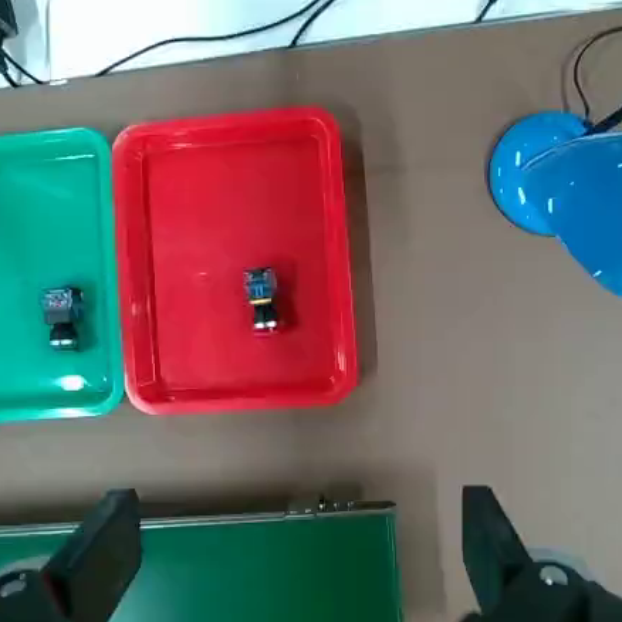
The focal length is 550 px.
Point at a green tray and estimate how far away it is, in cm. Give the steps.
Position in the image: (3, 216)
Edges: (1, 136), (16, 420)
Span in the image = √((16 - 1)² + (420 - 136)²) = 284 px
True span ≈ 33.0 cm
Distance = focal length · true span / span in the image = 550 · 33.0 / 284 = 63.9 cm
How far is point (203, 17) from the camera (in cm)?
65.6
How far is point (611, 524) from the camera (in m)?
0.61
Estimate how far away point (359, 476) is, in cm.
62.8
